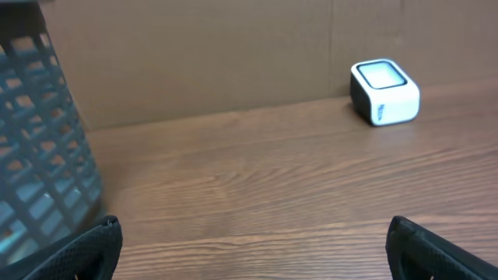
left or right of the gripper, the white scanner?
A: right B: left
A: right
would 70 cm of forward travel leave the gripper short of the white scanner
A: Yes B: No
B: No
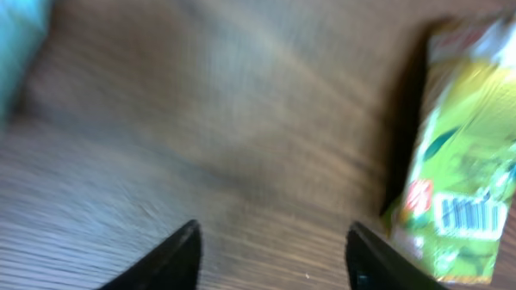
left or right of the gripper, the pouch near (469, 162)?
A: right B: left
A: right
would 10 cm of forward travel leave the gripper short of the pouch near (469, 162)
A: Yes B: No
B: No
